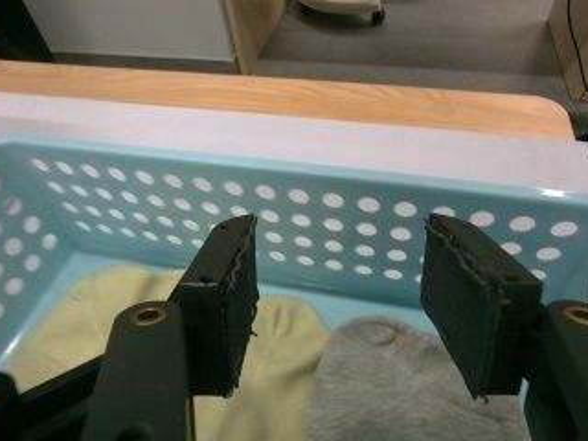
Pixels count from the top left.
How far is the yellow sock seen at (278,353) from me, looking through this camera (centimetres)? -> 18.3 centimetres
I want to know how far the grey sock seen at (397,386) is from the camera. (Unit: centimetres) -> 16.2 centimetres
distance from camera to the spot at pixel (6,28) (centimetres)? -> 128.7 centimetres
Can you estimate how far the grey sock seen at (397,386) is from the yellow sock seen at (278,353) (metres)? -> 0.054 metres
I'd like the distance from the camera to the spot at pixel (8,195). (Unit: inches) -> 8.2 inches
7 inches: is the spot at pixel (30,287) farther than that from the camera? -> yes
